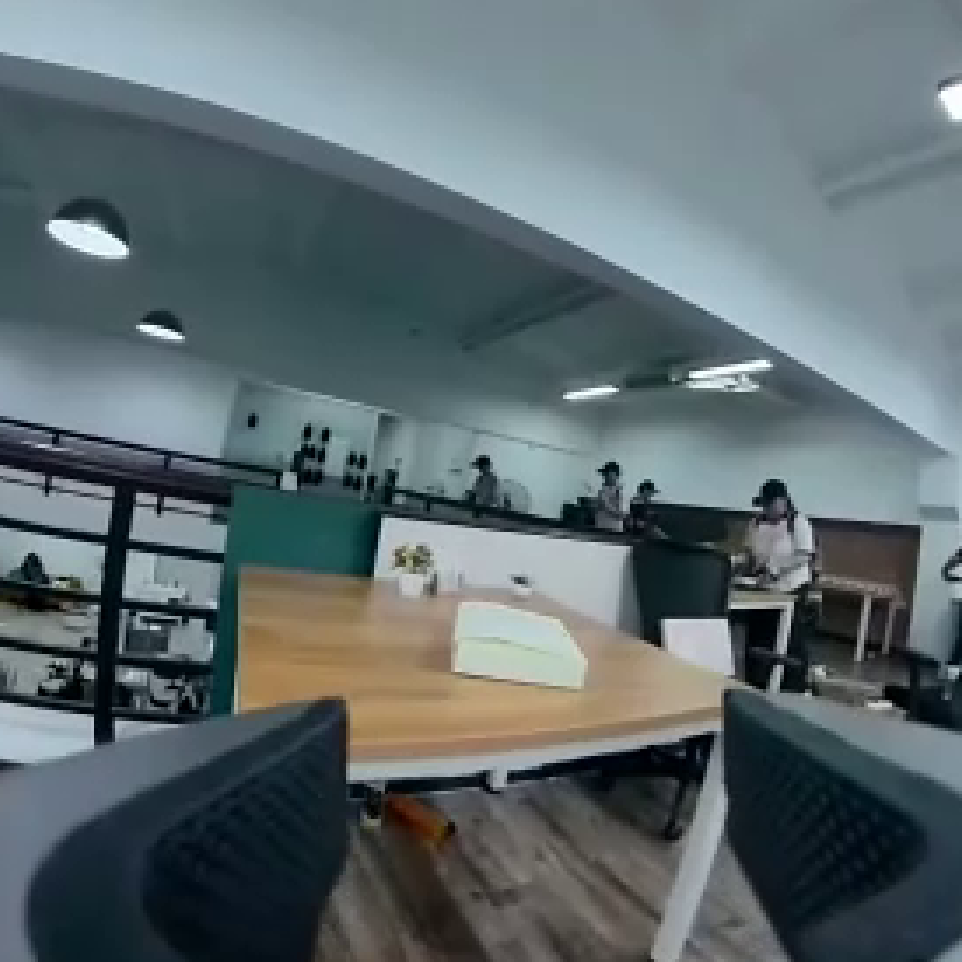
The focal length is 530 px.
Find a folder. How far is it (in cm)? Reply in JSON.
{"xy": [519, 648], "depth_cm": 90.9}
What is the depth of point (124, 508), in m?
1.302
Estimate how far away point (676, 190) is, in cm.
244.2
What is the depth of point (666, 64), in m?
2.423
